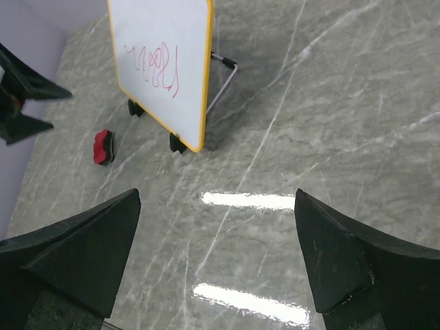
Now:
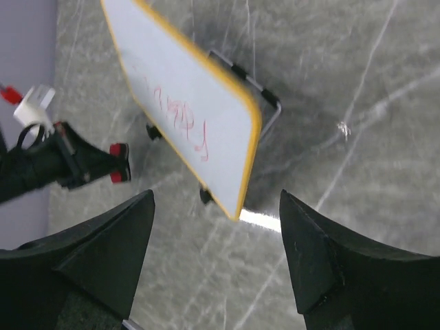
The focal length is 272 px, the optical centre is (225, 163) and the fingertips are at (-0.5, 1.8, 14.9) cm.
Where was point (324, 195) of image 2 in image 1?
[273, 119]
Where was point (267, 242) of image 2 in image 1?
[228, 172]
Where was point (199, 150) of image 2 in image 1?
[171, 87]
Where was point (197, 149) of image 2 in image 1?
[170, 87]
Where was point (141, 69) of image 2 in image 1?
[131, 41]
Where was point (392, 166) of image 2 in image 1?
[319, 85]
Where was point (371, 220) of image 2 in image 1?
[309, 126]
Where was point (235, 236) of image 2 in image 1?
[200, 176]
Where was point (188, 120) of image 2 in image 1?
[164, 61]
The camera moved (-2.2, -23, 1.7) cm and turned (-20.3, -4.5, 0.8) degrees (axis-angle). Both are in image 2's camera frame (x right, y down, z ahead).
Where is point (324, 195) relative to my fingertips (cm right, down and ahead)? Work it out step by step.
Match in image 1: (273, 119)
Lens distortion: small
Without the rotation = (273, 119) rotated by (20.3, 4.5, -0.8) degrees = (302, 6)
Shift in y = 6 − 195 = -189 px
Pixels from centre = 6 − 163 = -157 px
Depth = (focal length × move down − pixels from centre × move ahead) / shift = (272 × (-23) − (-157) × 1.7) / (-189) = (-6256 − (-266.9)) / (-189) = -5989.1 / (-189) = 31.7 cm
Right of the camera ≈ 11.7 cm
Down from the camera ≈ 3.7 cm
From the fingertips = (right, down, depth) − fingertips = (11.7, 3.7, 31.7) − (-0.5, 1.8, 14.9) = (12.2, 1.9, 16.8) cm
Between the fingers? no
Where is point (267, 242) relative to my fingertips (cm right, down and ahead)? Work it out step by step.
Match in image 1: (228, 172)
Lens distortion: small
Without the rotation = (228, 172) rotated by (20.3, 4.5, -0.8) degrees = (250, 72)
Shift in y = 72 − 242 = -170 px
Pixels from centre = 72 − 163 = -91 px
Depth = (focal length × move down − pixels from centre × move ahead) / shift = (272 × (-23) − (-91) × 1.7) / (-170) = (-6256 − (-154.7)) / (-170) = -6101.3 / (-170) = 35.9 cm
Right of the camera = (x − centre x) × depth / focal length = (267 − 225) × 35.9 / 272 = 5.5 cm
Down from the camera = (y − centre y) × depth / focal length = (242 − 163) × 35.9 / 272 = 10.4 cm
From the fingertips = (right, down, depth) − fingertips = (5.5, 10.4, 35.9) − (-0.5, 1.8, 14.9) = (6.0, 8.6, 21.0) cm
Between the fingers? no
